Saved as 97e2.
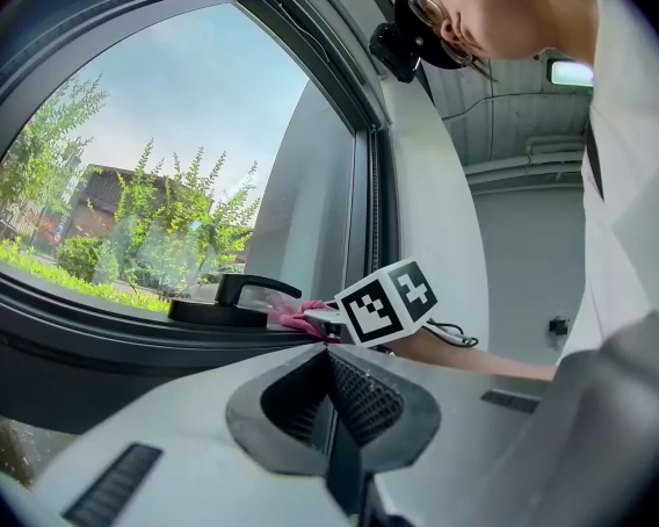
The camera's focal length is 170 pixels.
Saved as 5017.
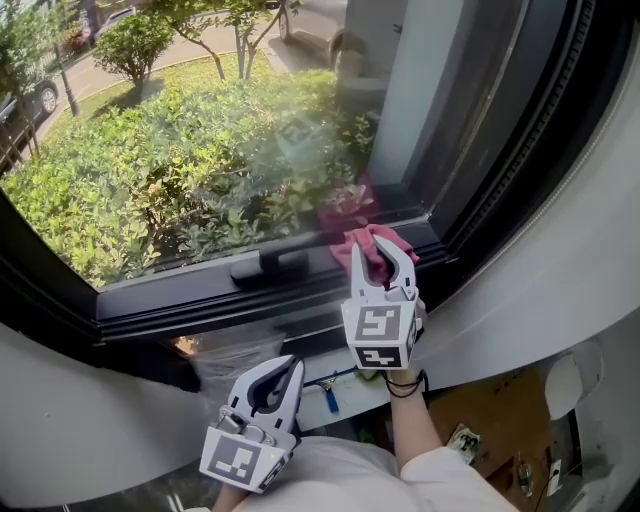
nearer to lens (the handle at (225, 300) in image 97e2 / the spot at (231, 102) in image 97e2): The handle at (225, 300) in image 97e2.
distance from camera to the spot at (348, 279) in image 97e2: 47.0 centimetres.
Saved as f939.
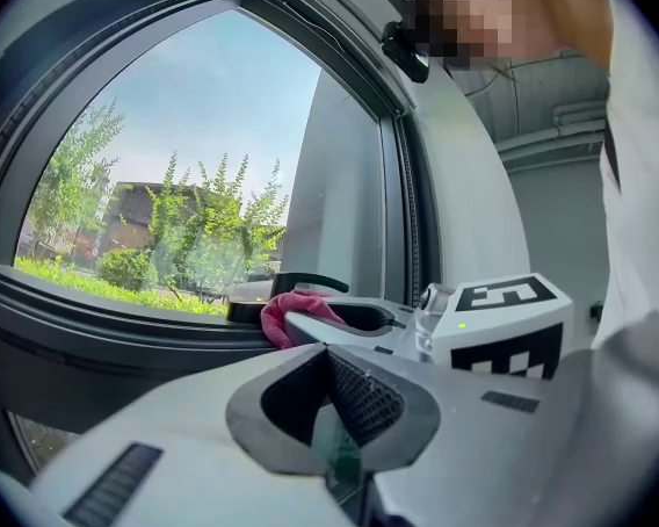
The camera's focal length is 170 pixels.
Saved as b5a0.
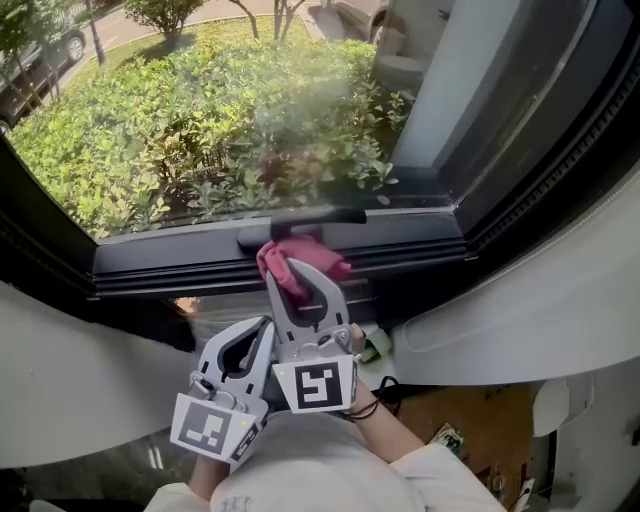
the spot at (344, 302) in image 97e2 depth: 18.3 centimetres.
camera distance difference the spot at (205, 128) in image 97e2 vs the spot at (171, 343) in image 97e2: 14.9 centimetres.
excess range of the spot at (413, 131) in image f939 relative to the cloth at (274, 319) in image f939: 35.6 centimetres.
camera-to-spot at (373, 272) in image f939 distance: 50.1 centimetres.
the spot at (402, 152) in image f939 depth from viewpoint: 49.0 centimetres.
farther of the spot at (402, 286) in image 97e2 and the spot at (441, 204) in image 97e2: The spot at (441, 204) in image 97e2.
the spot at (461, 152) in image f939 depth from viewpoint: 41.3 centimetres.
